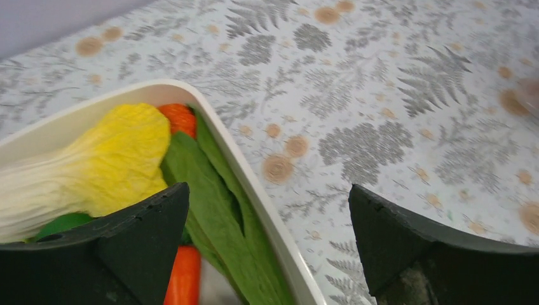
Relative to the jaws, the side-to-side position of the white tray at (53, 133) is 0.231 m to the left.
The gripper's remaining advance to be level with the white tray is 0.122 m.
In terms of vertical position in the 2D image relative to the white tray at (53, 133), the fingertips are further down.
